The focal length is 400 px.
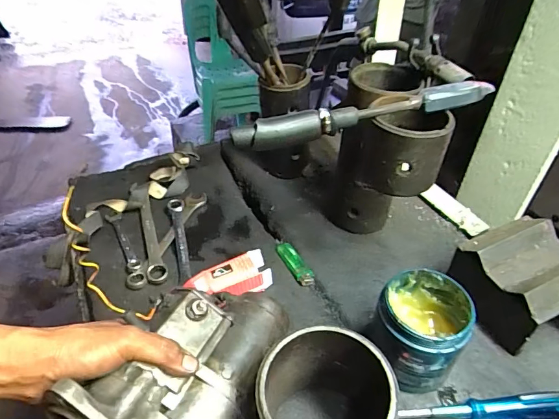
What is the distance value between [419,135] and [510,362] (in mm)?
285

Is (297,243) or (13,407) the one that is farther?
(13,407)

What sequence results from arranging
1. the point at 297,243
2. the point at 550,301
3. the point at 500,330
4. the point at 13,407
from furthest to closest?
1. the point at 13,407
2. the point at 297,243
3. the point at 500,330
4. the point at 550,301

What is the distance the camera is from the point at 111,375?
33.8cm

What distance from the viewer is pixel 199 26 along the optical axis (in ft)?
7.835

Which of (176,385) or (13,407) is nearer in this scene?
(176,385)

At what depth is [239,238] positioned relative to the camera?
615mm

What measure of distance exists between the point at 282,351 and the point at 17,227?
90.06 inches

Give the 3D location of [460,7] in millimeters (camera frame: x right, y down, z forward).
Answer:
(825, -919, 1834)

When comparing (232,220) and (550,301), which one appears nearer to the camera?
(550,301)

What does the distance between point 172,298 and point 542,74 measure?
0.611 m

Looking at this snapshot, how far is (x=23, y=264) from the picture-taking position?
5.432 ft

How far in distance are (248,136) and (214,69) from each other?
2.163 meters

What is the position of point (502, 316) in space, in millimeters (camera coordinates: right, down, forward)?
(253, 121, 457)

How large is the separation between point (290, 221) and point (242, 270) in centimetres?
15.5

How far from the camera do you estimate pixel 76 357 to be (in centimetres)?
32.2

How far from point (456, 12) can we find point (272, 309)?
6.302 ft

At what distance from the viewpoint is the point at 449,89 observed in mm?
416

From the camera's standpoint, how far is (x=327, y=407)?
1.379ft

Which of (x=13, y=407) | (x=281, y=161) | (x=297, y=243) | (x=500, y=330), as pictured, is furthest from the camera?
(x=13, y=407)

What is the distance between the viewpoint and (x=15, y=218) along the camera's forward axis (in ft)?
7.438

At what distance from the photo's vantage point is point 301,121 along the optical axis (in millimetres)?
384

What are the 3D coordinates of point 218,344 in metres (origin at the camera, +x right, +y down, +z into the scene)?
(-0.059, 0.131, 0.393)
